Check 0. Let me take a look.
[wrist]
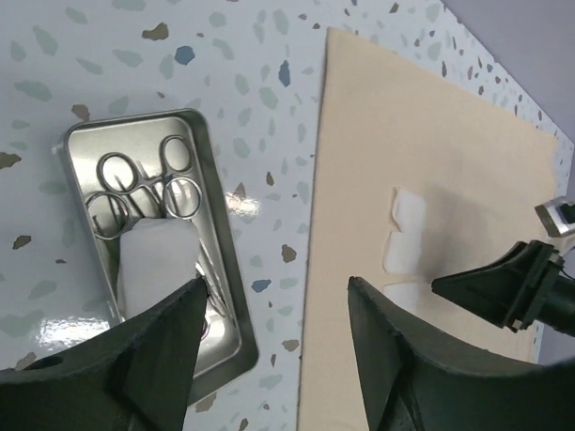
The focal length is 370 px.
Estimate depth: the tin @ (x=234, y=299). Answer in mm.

297 mm

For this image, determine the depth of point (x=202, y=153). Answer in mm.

267 mm

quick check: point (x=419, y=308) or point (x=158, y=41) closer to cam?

point (x=158, y=41)

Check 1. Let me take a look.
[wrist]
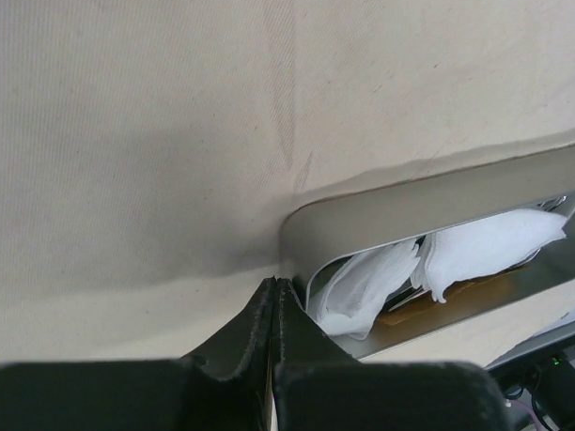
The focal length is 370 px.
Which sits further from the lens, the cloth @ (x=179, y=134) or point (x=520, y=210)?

point (x=520, y=210)

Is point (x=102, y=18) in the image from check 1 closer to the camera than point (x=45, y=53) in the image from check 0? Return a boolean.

true

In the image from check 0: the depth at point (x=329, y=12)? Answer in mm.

339 mm

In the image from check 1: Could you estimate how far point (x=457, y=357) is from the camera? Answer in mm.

335 mm

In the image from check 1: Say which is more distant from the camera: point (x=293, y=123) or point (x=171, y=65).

point (x=293, y=123)

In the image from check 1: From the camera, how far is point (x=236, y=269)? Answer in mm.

154 mm

